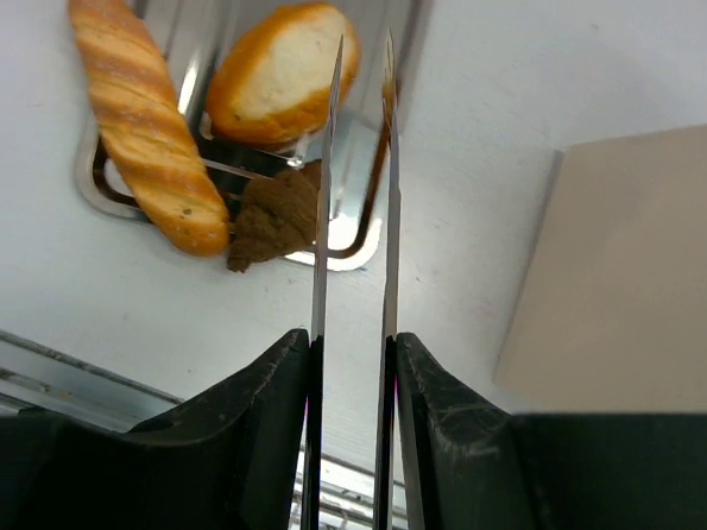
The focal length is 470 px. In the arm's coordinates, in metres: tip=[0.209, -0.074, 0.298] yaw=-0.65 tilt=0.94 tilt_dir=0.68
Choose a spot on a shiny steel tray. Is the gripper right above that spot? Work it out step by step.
Shiny steel tray: at (194, 32)
Where the gripper would land: (264, 312)
Offset right in the picture ≈ -0.063 m
Offset up in the picture ≈ 0.243 m
Picture right, in the arm's axes = (cos(yaw), sin(yaw)) = (cos(-0.65), sin(-0.65)) = (0.796, -0.605)
Picture up, in the arm's axes = (-sin(yaw), cos(yaw)) = (0.605, 0.796)
Move = offset right · picture right + offset up · picture up = -0.063 · (0.796, -0.605) + 0.243 · (0.605, 0.796) = (0.097, 0.232) m
New position = tip + move = (0.209, -0.074) + (0.097, 0.232) = (0.306, 0.158) m
Distance to move = √(0.097² + 0.232²) = 0.251 m
Lined up (within 0.02 m)? 0.251 ≥ 0.02, so no
